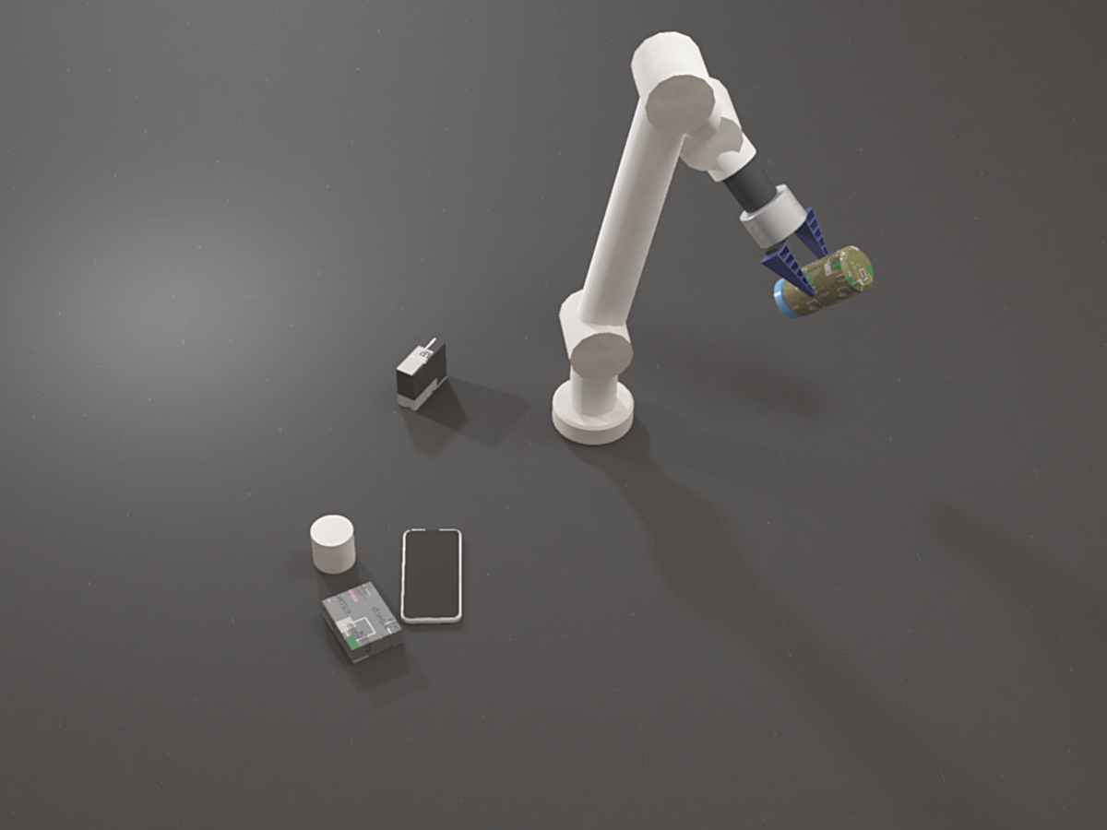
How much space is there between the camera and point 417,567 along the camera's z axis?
2.347 metres

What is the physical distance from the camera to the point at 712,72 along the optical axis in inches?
126.47

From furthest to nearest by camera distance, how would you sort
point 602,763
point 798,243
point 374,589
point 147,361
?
point 798,243 > point 147,361 > point 374,589 > point 602,763

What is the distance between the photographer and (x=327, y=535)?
2.326 m

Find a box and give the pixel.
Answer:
(362, 622)

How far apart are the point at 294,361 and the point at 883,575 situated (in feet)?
2.922

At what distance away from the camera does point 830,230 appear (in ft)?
9.475

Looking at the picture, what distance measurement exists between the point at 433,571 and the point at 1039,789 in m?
0.784

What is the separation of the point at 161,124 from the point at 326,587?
42.75 inches

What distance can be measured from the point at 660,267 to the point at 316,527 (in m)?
0.761

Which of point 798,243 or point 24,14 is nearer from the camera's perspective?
point 798,243

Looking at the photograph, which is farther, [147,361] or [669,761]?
[147,361]

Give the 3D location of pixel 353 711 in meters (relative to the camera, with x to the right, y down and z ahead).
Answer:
(-0.238, 0.354, 2.190)

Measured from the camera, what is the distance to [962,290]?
278.4 centimetres

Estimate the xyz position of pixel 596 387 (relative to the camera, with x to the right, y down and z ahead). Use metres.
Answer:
(0.058, -0.037, 2.482)

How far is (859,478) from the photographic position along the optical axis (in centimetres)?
248.8

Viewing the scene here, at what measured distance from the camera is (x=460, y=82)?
125.11 inches

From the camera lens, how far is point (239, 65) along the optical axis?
3208 millimetres
